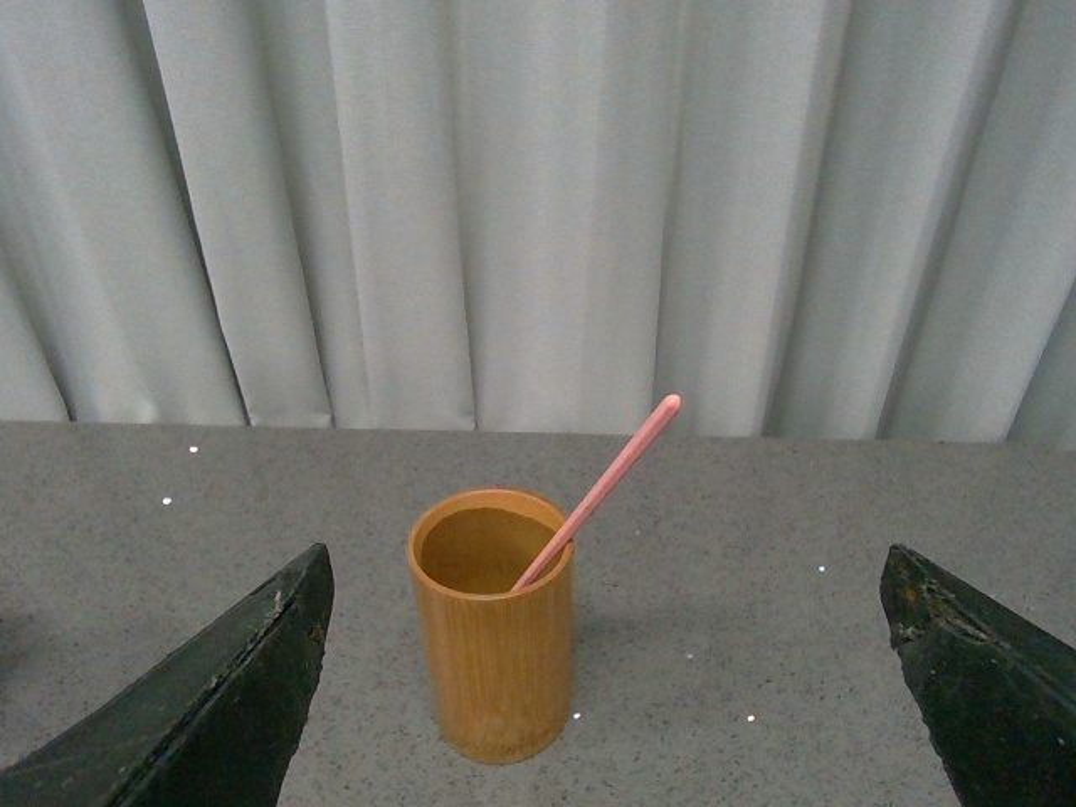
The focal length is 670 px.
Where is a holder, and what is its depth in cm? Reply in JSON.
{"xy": [491, 626], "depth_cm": 30.1}
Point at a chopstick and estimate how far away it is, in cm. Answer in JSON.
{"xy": [604, 486], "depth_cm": 30.0}
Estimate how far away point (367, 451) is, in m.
0.606
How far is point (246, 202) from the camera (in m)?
0.520
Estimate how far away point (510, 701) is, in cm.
33.0
